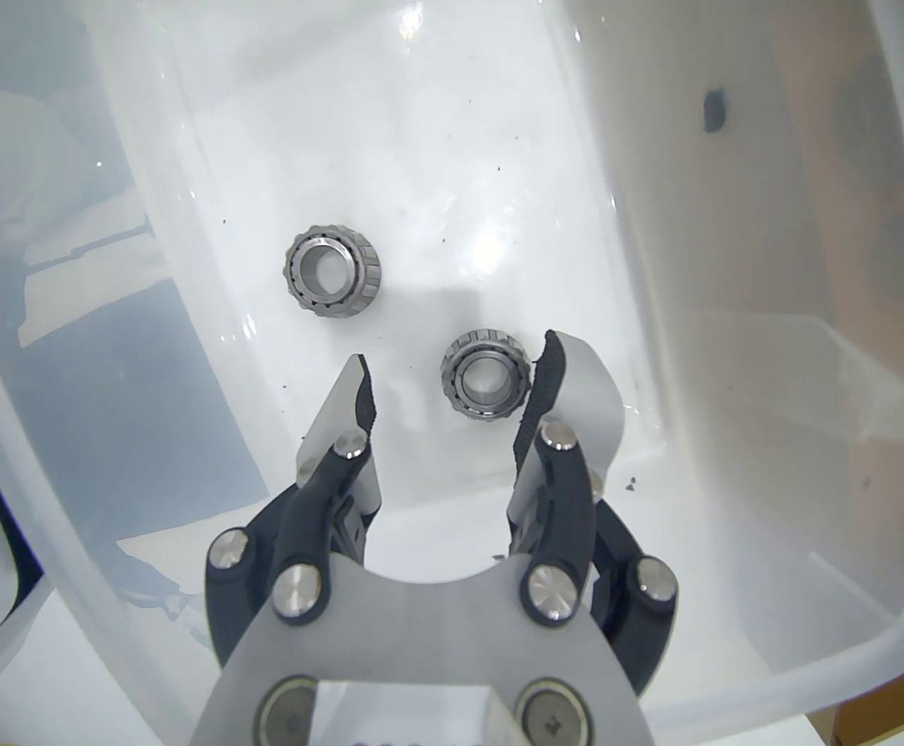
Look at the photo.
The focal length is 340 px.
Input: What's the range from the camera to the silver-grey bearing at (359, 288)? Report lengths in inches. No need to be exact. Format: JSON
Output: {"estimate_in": 5}
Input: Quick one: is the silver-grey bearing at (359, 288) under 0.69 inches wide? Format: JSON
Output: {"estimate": false}
